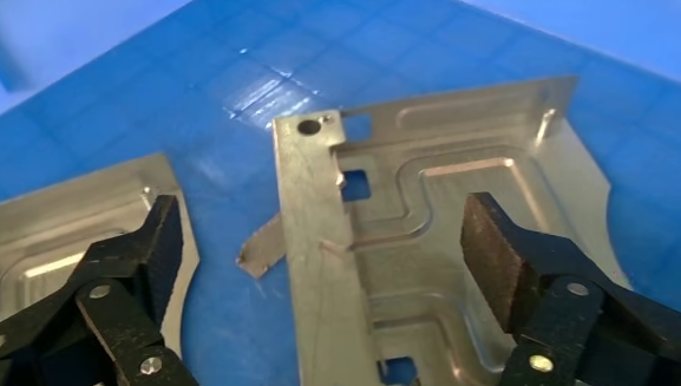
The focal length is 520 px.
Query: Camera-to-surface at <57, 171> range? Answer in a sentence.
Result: The depth is 11.4 inches.
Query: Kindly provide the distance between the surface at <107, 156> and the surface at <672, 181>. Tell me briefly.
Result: About 11.8 inches.
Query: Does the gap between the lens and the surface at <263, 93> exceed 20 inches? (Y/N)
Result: N.
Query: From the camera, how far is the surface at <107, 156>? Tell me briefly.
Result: Depth: 11.5 inches.
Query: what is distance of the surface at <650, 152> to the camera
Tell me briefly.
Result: Roughly 10.8 inches from the viewpoint.
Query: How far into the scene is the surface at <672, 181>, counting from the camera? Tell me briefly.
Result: Somewhere near 10.4 inches.
